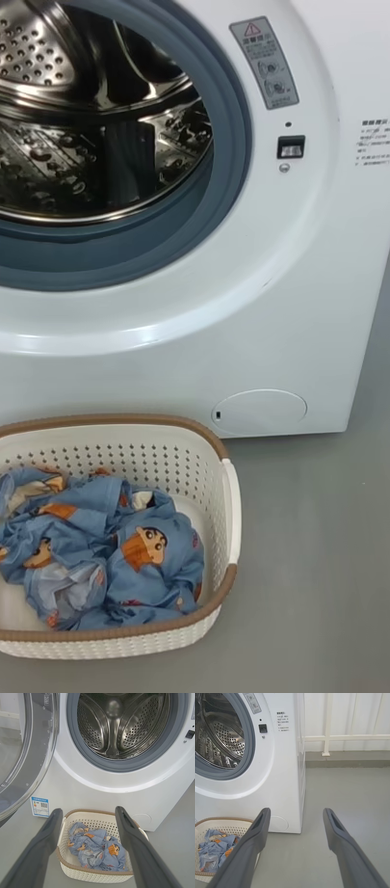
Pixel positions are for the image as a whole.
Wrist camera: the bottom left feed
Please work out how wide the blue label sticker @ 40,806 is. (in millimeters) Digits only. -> 68
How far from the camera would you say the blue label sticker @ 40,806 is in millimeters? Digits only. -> 537
